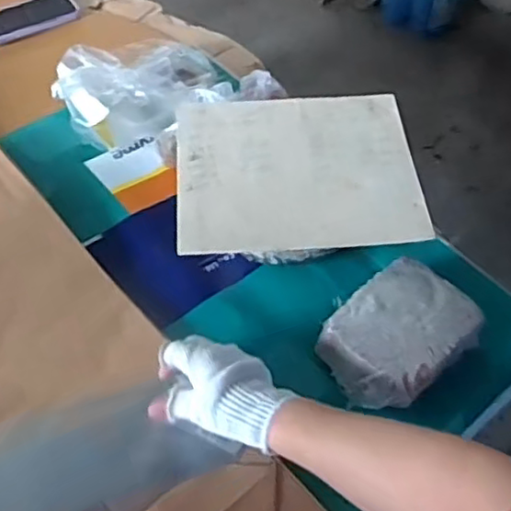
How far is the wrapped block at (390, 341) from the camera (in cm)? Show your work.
Edge pixels: (342, 391), (460, 289)
True size ≈ 16.6 cm
Apparent size = sqrt((460 - 342)^2 + (391 - 289)^2) = 156 px
Focal length ≈ 640 px
Depth = focal length * true size / apparent size = 640 * 16.6 / 156 = 68.1 cm
